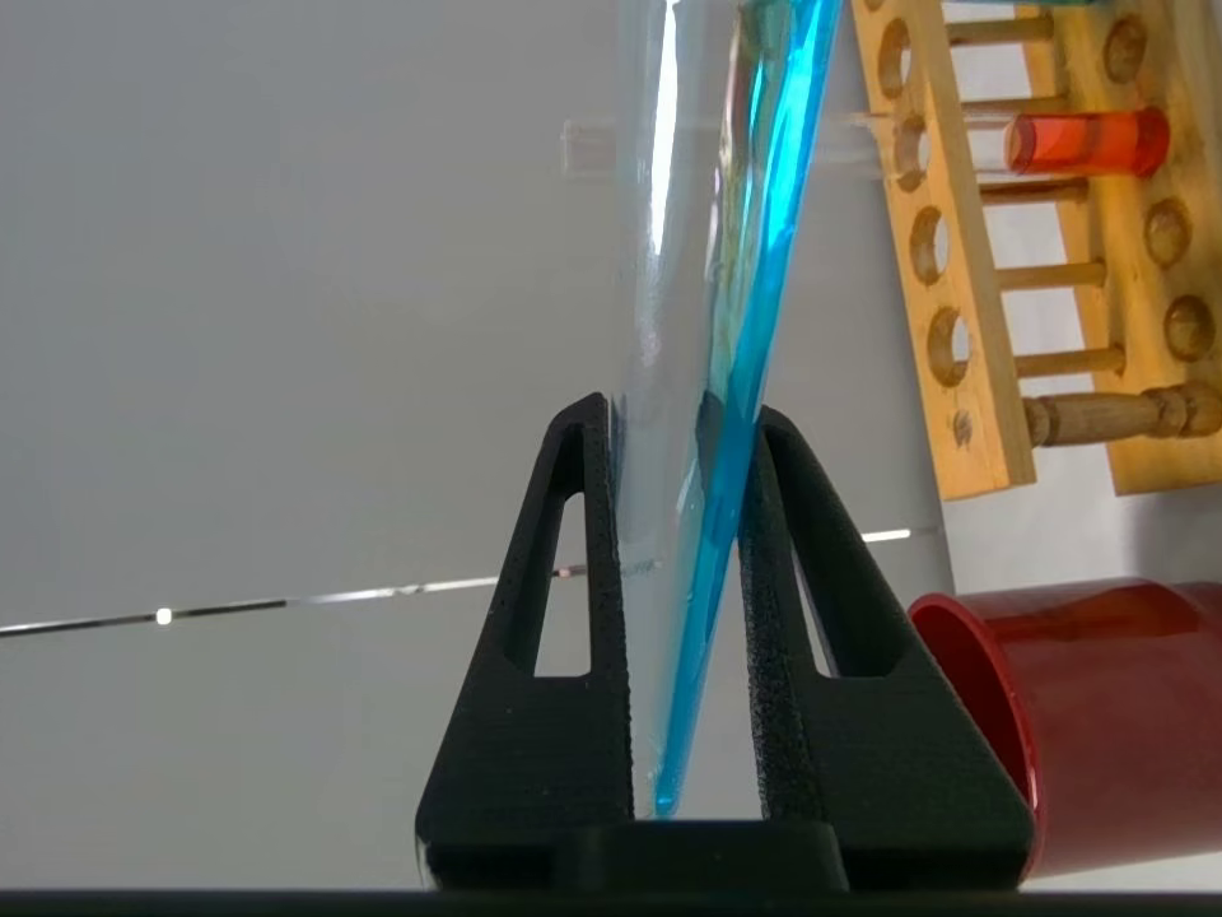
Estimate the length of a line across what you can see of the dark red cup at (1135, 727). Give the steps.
Physical size ~ 7.4 cm
Opposite edges: (1114, 581), (1155, 858)
Size in the image = sqrt((1155 - 1114)**2 + (858 - 581)**2) = 280 px
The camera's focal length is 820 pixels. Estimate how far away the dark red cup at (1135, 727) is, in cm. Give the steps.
Depth = focal length * physical size / size in the image = 820 * 7.4 / 280 = 21.7 cm
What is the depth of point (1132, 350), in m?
0.257
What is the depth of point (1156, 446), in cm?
25.0
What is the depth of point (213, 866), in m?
0.406
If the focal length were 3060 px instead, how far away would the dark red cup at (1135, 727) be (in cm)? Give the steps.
Depth = focal length * physical size / size in the image = 3060 * 7.4 / 280 = 80.9 cm
